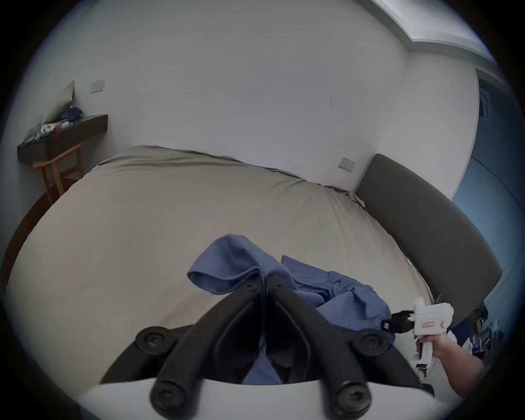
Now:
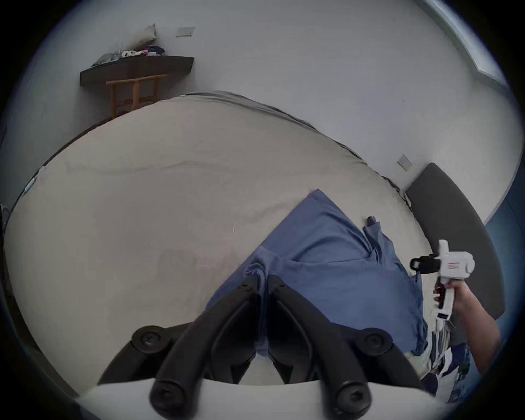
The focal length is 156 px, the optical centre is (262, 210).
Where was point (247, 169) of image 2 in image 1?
[137, 272]
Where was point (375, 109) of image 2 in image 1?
[300, 120]
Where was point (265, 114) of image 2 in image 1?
[177, 165]
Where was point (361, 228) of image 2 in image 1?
hidden
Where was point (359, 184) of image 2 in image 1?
[290, 219]
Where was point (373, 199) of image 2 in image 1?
[310, 232]
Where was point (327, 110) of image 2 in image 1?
[247, 138]
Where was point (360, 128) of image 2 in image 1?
[288, 146]
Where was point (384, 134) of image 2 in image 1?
[316, 143]
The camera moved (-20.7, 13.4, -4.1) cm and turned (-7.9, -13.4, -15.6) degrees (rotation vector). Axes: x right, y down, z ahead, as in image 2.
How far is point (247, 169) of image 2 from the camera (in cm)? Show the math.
Same point in image 1: (137, 272)
Lens distortion: too large to triangulate
Estimated depth ≈ 38.6 cm
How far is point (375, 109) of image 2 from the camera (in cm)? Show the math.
Same point in image 1: (300, 120)
Lens distortion: too large to triangulate
Estimated depth ≈ 79.5 cm
